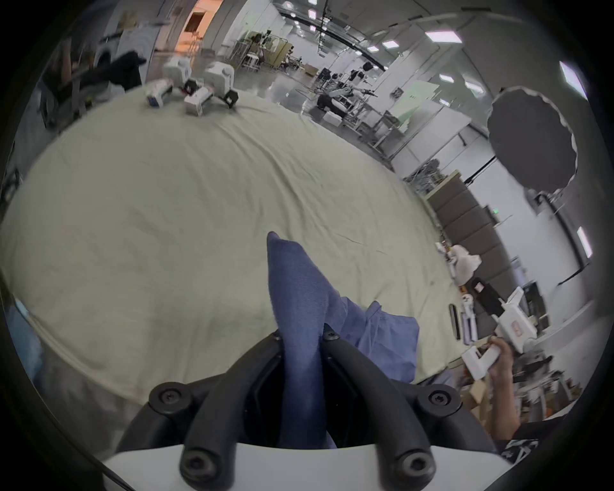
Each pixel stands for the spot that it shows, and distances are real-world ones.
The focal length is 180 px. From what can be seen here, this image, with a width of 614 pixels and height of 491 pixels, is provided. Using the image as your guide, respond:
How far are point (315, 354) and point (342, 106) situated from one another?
4280 mm

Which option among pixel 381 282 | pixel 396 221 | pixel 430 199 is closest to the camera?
pixel 381 282

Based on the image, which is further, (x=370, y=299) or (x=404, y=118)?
(x=404, y=118)

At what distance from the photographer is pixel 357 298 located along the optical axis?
0.352 meters

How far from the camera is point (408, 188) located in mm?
1103

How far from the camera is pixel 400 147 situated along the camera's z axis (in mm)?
3017

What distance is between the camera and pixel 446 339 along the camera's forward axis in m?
0.470

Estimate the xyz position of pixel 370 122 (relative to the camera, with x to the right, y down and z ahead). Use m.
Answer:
(1.761, -3.462, 4.113)

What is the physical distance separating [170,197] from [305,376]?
0.336 metres

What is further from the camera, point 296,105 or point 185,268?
point 296,105

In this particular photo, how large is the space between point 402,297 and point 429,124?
3.642m

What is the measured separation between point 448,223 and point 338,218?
1.099 meters

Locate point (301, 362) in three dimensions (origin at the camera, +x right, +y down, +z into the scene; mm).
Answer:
(-3, 57, 78)

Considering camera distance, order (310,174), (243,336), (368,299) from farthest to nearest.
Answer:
1. (310,174)
2. (368,299)
3. (243,336)

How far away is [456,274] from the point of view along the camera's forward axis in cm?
76.2

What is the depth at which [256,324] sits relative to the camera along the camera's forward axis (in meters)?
0.233

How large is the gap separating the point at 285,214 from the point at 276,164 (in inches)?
6.83

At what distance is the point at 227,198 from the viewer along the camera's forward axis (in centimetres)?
31.6

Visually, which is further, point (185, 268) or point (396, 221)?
point (396, 221)

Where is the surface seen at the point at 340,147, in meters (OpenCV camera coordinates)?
(0.160, -0.485, 0.800)

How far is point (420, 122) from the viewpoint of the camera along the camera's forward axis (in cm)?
258.4

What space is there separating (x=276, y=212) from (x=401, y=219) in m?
0.586

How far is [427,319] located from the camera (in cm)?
45.5
